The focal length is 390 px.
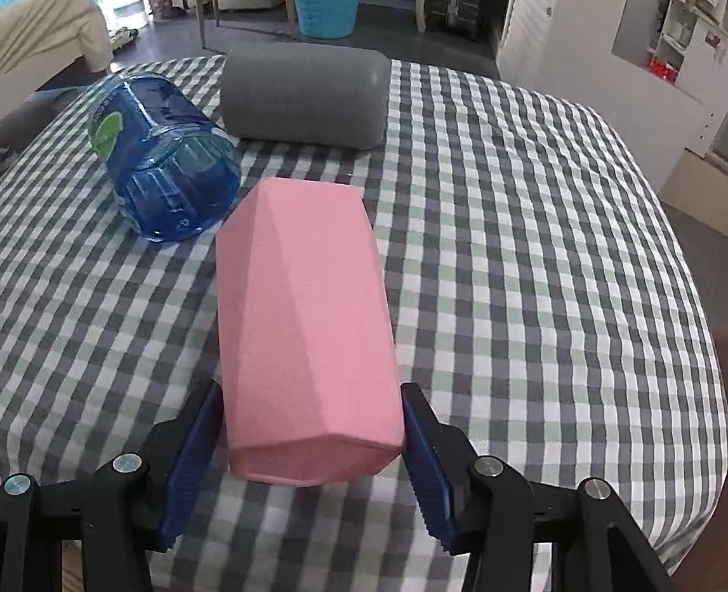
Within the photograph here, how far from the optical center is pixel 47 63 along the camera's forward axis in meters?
0.882

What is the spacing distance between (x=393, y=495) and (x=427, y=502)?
6.6 cm

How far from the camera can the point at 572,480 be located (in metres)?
0.146

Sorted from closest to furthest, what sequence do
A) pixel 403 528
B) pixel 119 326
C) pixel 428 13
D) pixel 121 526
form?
pixel 121 526 → pixel 403 528 → pixel 119 326 → pixel 428 13

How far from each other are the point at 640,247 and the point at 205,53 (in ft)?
6.444

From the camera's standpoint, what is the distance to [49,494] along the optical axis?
0.178ft

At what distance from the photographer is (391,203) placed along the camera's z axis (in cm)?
22.8

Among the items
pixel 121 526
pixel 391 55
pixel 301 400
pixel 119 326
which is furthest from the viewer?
pixel 391 55

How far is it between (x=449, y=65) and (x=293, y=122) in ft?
5.559

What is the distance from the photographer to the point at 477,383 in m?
0.170

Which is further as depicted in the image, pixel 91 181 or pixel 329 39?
pixel 329 39

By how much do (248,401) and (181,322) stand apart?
97 mm

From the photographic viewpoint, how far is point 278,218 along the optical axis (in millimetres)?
122

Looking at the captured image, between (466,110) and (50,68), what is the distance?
5.011ft

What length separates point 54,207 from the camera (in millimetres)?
208

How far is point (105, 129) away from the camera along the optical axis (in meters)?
0.171

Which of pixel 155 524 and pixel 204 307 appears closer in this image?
pixel 155 524

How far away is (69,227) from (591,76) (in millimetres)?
1244

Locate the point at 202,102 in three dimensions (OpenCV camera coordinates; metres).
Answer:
(-0.134, -0.167, 0.285)

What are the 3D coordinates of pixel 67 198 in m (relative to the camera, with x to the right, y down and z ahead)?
(-0.208, -0.070, 0.214)

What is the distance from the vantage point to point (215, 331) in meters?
0.172

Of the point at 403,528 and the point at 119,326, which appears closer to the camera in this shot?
the point at 403,528

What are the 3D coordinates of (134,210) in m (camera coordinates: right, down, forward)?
(-0.109, -0.041, 0.161)
